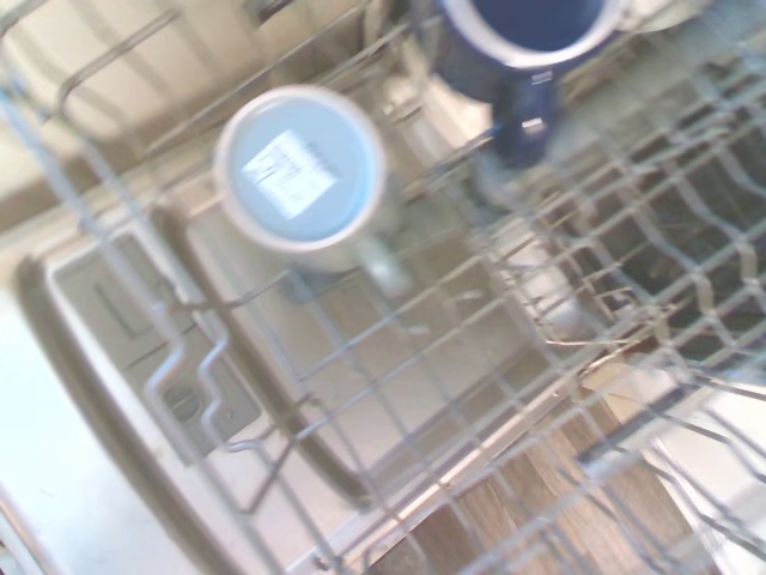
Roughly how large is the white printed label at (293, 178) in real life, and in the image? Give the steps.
Real size ≈ 3.3 cm
Edges: (264, 148), (314, 200)
Size in the image = √((314 − 264)² + (200 − 148)²) = 72 px
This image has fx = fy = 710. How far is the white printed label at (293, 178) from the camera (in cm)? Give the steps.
Distance from the camera = focal length × real size / size in the image = 710 × 3.3 / 72 = 32.5 cm
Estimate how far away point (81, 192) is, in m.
0.675
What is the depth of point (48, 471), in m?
0.593
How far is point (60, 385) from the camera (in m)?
0.598
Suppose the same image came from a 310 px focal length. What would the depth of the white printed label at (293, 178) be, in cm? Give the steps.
Distance from the camera = focal length × real size / size in the image = 310 × 3.3 / 72 = 14.2 cm
